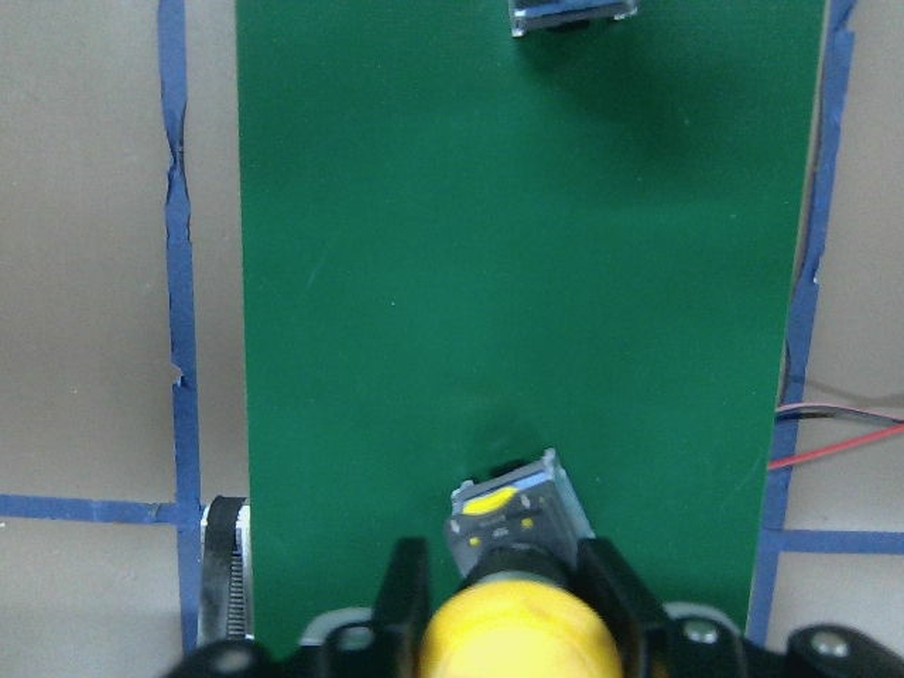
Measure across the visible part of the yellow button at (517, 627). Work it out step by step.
Physical span ≈ 3.4 cm
Opposite edges: (428, 627), (606, 627)
Span in pixels = 606 − 428 = 178 px
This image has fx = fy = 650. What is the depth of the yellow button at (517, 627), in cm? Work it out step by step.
Depth = focal length × physical span / span in pixels = 650 × 3.4 / 178 = 12.4 cm
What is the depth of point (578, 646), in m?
0.114
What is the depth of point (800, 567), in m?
0.266
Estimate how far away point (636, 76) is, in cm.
16.7
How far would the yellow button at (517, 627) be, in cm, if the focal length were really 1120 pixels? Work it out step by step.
Depth = focal length × physical span / span in pixels = 1120 × 3.4 / 178 = 21.4 cm
